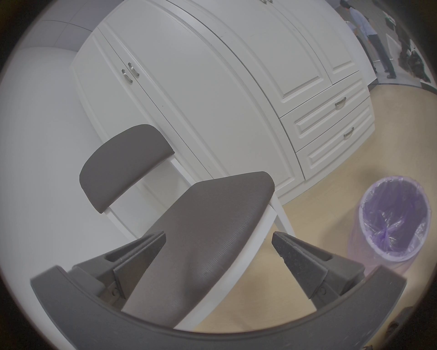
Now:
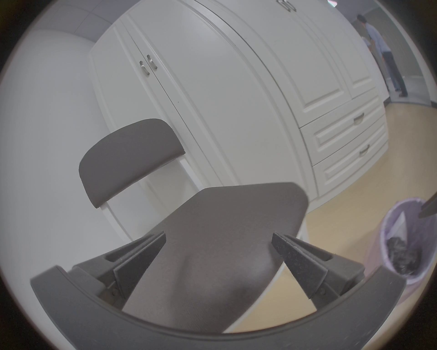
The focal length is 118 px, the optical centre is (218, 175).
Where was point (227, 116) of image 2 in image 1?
[209, 114]
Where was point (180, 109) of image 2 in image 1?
[165, 112]
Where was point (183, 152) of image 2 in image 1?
[172, 152]
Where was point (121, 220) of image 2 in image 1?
[123, 222]
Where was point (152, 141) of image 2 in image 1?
[143, 146]
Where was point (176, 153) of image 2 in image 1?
[166, 154]
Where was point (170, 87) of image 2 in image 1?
[154, 92]
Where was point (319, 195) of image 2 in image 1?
[306, 179]
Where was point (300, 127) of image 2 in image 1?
[280, 117]
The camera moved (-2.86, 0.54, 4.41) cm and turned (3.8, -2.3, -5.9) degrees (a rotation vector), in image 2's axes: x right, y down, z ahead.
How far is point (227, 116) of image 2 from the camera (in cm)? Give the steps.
Match in image 1: (209, 114)
Lens distortion: too large to triangulate
Depth ~ 42.5 cm
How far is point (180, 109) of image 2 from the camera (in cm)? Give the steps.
Match in image 1: (165, 112)
Lens distortion: too large to triangulate
Depth ~ 43.0 cm
